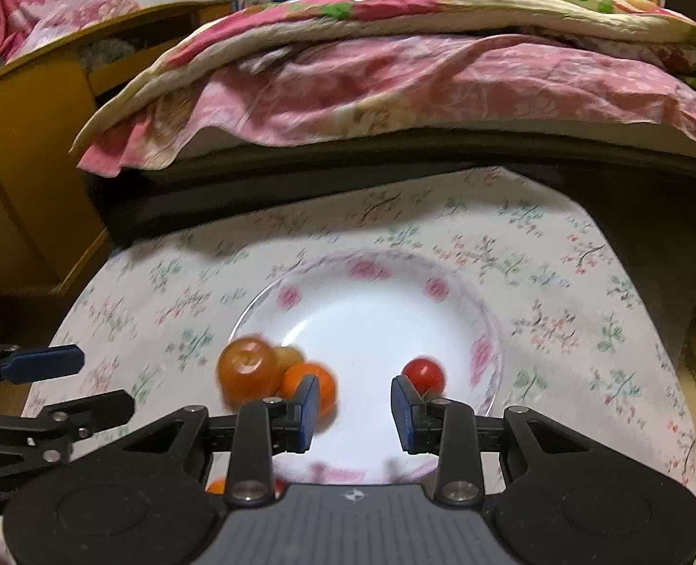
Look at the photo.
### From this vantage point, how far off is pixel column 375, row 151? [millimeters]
about 351 millimeters

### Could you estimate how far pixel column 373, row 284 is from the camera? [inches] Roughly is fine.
about 11 inches

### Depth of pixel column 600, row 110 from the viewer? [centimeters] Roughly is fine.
about 27 centimeters

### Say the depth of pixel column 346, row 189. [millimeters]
about 375 millimeters

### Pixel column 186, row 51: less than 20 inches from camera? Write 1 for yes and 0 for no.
1

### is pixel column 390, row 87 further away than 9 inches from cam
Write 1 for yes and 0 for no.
1

